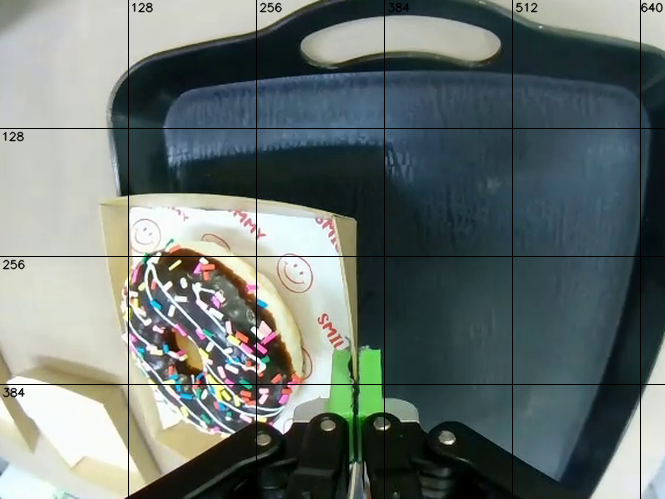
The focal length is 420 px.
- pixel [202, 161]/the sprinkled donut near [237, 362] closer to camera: sprinkled donut near [237, 362]
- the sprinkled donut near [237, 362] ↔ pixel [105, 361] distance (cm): 20.1
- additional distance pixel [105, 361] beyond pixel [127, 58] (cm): 9.6
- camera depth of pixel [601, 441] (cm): 21.0
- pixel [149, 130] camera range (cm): 20.0
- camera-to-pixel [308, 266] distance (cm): 15.3
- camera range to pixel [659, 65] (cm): 12.8
